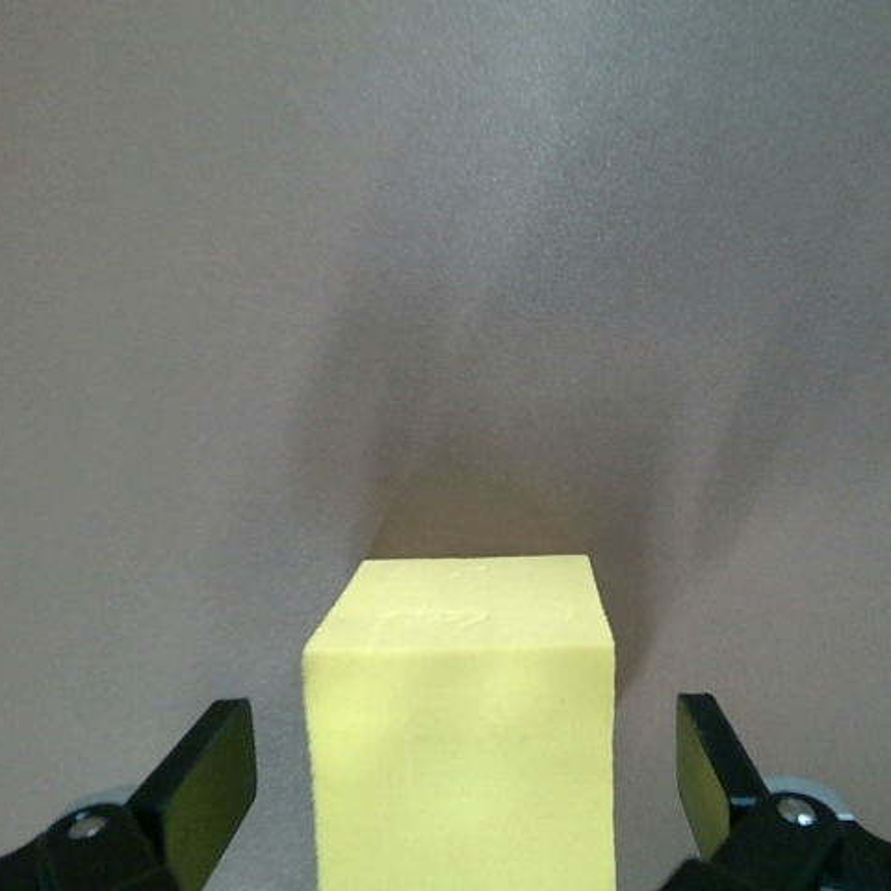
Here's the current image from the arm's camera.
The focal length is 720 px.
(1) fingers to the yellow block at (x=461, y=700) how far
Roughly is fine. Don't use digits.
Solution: two centimetres
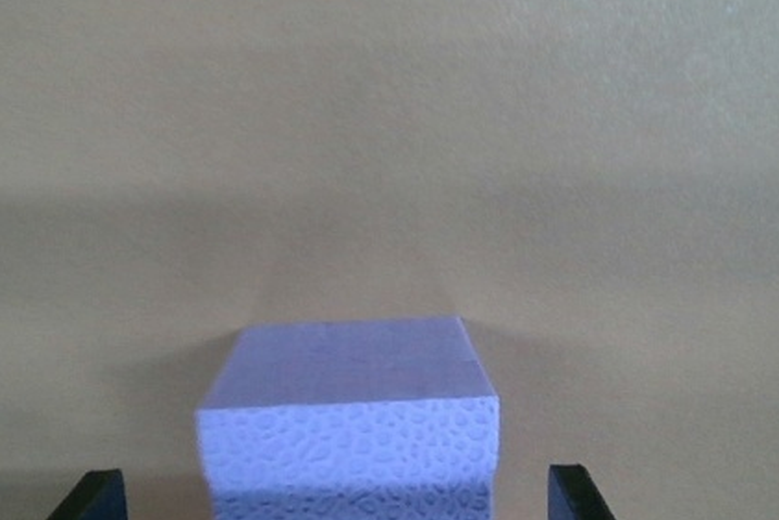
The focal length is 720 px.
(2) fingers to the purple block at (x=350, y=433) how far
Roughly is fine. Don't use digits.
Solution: three centimetres
